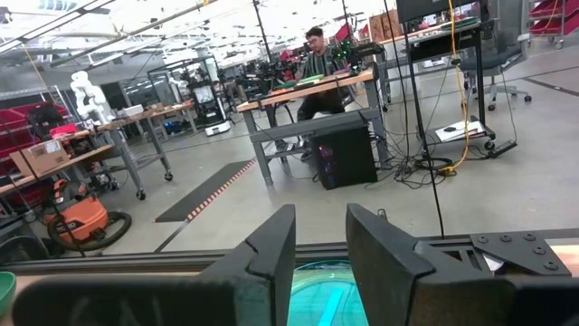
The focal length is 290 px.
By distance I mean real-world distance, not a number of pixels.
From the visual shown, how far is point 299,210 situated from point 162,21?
471.4 cm

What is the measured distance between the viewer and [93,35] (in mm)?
4901

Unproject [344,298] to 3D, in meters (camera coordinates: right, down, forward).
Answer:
(0.056, 0.140, 0.306)

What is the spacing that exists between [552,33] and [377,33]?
2499 mm

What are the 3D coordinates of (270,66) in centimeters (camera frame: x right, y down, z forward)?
(-20.4, -101.9, 302.1)

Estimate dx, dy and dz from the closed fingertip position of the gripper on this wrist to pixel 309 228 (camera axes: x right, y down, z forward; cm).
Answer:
(12.3, 42.3, 193.6)

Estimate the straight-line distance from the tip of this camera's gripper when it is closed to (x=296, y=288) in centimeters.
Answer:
26.1

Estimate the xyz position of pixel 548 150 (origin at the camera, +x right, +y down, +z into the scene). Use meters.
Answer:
(1.909, -0.108, 2.141)

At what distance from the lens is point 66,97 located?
423.1cm

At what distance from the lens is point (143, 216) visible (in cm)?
307.0

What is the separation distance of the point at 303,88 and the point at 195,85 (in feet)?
13.02

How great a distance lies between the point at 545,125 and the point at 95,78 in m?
6.51

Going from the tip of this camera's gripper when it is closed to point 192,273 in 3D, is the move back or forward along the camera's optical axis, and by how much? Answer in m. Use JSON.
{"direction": "forward", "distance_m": 0.317}

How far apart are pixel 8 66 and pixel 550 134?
6470 millimetres

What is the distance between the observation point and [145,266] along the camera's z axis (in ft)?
1.51

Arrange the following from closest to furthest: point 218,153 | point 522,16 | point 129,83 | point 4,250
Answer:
point 4,250 < point 522,16 < point 218,153 < point 129,83

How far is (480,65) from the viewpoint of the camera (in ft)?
7.50

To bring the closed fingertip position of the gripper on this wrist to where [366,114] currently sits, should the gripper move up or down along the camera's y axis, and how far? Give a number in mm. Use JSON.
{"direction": "up", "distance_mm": 413}

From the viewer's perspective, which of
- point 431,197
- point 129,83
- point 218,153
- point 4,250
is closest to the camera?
point 431,197

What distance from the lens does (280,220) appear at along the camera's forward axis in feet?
0.29

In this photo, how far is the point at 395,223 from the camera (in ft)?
6.02

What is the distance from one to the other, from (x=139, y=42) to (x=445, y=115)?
533.7 cm

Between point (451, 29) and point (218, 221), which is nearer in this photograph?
point (451, 29)

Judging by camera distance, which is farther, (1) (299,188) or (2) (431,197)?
(1) (299,188)

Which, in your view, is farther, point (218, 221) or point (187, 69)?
point (187, 69)

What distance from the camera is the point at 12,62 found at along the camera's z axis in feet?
13.74

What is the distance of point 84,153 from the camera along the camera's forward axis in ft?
10.39
